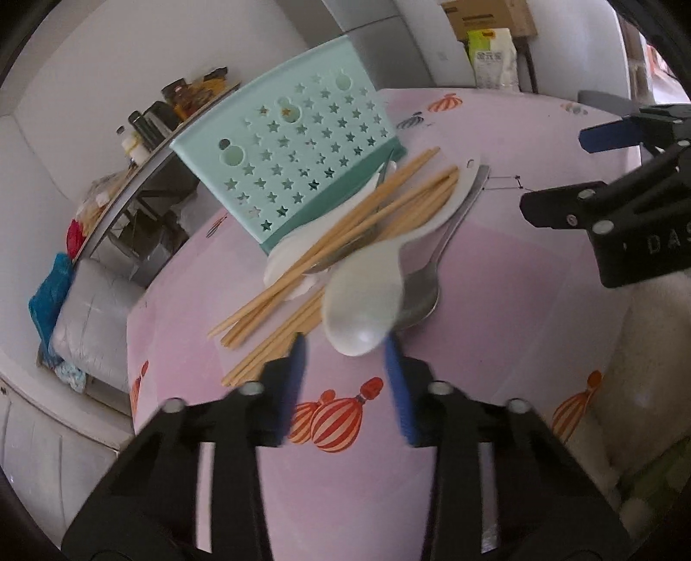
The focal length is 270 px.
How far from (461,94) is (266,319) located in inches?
16.96

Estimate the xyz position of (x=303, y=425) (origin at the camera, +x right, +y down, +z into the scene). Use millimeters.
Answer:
(-24, 82, 126)

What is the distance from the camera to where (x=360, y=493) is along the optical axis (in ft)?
0.295

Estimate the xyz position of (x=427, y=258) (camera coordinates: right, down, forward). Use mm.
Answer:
(50, -10, 161)

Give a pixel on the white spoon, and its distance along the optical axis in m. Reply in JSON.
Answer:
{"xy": [362, 297], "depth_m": 0.132}

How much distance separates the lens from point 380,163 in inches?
10.04

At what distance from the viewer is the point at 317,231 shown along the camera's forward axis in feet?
0.706

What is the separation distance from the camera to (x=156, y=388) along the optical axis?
8.31 inches

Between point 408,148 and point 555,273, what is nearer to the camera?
point 555,273

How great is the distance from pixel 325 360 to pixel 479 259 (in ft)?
0.354

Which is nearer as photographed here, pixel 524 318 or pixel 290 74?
pixel 524 318

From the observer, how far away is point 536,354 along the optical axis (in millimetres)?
94

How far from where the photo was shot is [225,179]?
0.610 feet

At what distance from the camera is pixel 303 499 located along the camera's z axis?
0.315 ft

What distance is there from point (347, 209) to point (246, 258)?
0.420 ft

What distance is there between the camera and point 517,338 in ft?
0.341

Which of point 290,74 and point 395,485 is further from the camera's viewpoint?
point 290,74

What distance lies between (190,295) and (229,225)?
13.2 cm
